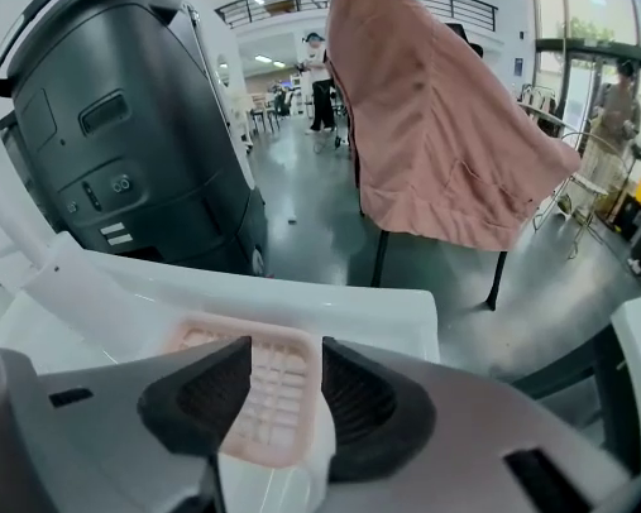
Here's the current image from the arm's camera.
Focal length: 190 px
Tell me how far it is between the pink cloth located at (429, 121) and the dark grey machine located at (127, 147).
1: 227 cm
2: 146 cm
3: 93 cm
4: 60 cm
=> 4
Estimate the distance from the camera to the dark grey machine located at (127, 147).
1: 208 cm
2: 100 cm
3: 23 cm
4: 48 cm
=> 3
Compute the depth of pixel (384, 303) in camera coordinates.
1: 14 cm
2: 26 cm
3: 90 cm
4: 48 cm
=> 1
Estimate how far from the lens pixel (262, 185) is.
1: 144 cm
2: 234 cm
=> 1
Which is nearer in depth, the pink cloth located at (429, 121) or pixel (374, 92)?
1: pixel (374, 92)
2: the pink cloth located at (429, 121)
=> 2
